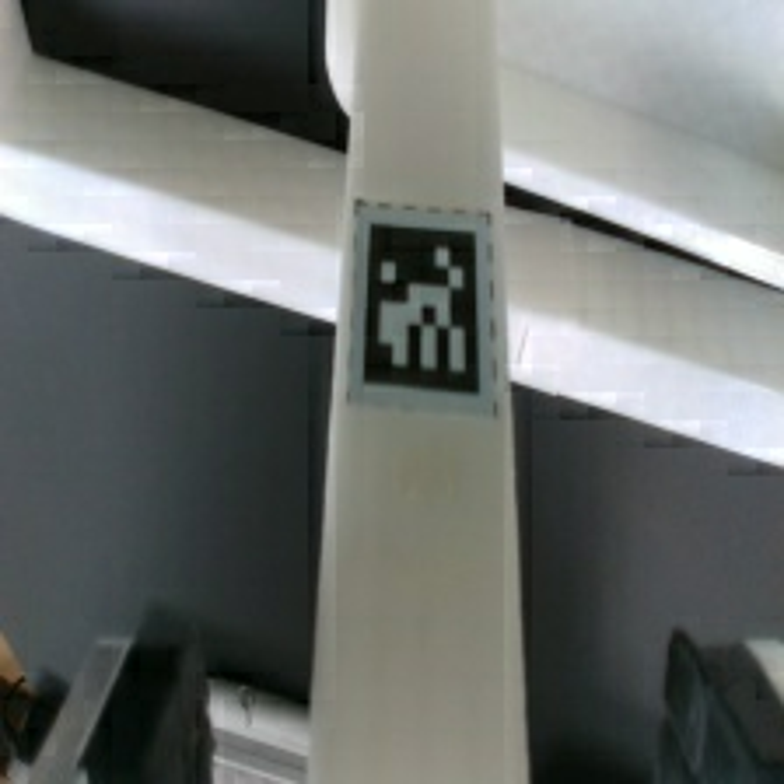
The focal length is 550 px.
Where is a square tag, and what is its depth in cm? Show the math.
Location: (421, 337)
Edge pixels: (355, 308), (491, 308)
Apparent size = 491 - 355 = 136 px
True size: about 2.6 cm
Distance from the camera = focal length * true size / apparent size = 550 * 2.6 / 136 = 10.5 cm
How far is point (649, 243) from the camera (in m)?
0.205
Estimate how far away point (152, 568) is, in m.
0.371
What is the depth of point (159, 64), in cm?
20.0
